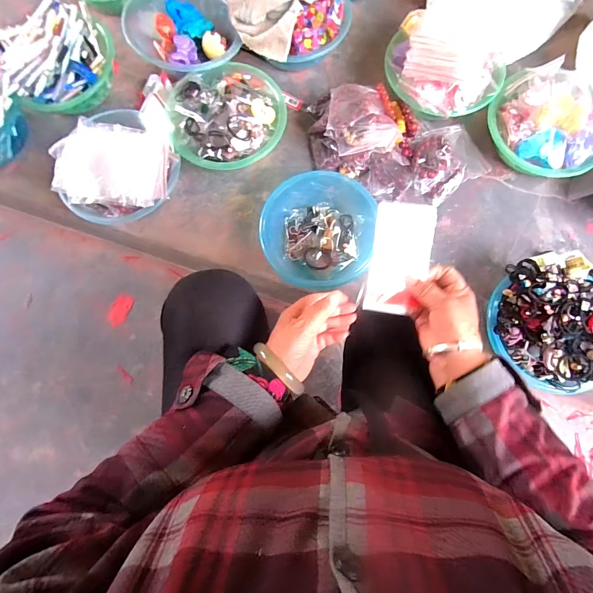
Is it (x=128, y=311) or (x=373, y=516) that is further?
(x=128, y=311)

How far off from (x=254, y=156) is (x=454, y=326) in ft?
1.691

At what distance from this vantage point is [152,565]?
195 mm

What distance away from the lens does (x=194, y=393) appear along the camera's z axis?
33.1cm

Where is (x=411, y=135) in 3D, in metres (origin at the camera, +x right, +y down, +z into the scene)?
(0.238, -0.328, 0.662)

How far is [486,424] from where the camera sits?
0.308m

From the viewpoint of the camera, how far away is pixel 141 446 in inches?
12.11

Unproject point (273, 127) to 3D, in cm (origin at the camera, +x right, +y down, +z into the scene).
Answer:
(-4.2, -34.0, 67.5)

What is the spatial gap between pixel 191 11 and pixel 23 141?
17.98 inches

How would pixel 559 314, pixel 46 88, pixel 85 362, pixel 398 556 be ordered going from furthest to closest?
pixel 85 362 > pixel 46 88 > pixel 559 314 > pixel 398 556

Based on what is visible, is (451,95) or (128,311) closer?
(451,95)

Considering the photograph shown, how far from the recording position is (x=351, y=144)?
2.097 feet

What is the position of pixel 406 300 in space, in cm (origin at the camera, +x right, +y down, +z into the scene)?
(13.4, 0.5, 38.6)

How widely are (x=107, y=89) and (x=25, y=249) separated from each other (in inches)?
19.98

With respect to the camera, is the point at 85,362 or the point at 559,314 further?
the point at 85,362

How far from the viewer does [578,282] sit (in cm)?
50.8

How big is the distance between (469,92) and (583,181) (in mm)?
293

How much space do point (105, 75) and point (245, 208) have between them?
0.412 metres

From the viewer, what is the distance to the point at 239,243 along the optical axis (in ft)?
2.221

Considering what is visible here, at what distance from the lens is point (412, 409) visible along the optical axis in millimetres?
392

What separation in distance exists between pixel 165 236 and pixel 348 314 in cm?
46.4

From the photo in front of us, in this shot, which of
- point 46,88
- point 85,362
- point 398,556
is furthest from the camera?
point 85,362

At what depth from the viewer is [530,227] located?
65.5 centimetres
